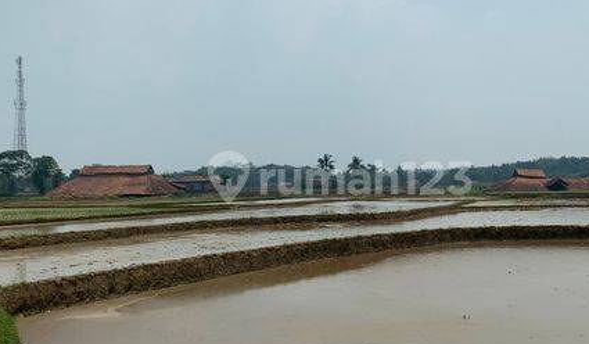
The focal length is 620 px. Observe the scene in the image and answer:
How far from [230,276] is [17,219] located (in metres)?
14.2

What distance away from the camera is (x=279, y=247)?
16743 millimetres

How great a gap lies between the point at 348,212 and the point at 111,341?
21263 millimetres

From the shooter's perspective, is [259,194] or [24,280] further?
[259,194]

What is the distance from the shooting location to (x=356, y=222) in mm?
25858

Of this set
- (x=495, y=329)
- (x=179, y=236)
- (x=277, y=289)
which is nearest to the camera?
(x=495, y=329)

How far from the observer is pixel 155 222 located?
26.1 m

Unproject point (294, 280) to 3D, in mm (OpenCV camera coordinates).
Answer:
(13, 2503, 14241)

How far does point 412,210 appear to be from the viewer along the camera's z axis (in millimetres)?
30663

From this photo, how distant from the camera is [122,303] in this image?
12141mm

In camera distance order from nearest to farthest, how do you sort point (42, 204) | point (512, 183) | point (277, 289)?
point (277, 289) < point (42, 204) < point (512, 183)

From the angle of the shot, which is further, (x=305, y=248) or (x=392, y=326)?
(x=305, y=248)

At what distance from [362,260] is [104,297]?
24.1 ft

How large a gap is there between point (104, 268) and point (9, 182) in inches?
2664

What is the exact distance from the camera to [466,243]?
2016cm

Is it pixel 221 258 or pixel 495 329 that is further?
pixel 221 258

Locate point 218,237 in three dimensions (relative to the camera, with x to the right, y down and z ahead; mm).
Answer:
(-2485, 2178, 20641)

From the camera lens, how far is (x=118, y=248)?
18.0m

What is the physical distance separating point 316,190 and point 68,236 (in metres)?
54.8

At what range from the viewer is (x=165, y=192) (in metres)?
57.7

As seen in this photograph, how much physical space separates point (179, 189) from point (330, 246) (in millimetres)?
47934

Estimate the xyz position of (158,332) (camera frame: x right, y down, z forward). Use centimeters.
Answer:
(-208, 248, 973)

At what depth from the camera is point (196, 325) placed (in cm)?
1010
